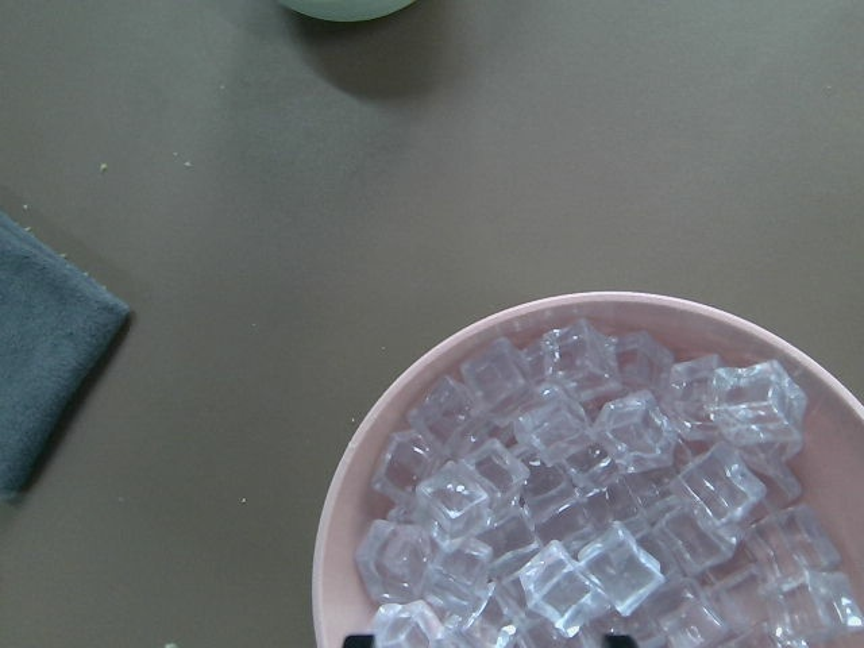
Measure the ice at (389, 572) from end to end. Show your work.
Real size ~ 3.1 cm
Edge pixels: (385, 602), (398, 525)
Size in pixels = sqrt((398 - 385)**2 + (602 - 525)**2) = 78 px
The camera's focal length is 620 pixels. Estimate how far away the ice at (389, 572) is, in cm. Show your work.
Distance from the camera = focal length * real size / size in pixels = 620 * 3.1 / 78 = 24.6 cm
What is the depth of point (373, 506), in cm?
24.9
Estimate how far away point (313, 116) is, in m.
0.334
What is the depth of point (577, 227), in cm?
31.0
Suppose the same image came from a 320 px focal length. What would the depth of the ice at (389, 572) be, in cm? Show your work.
Distance from the camera = focal length * real size / size in pixels = 320 * 3.1 / 78 = 12.7 cm
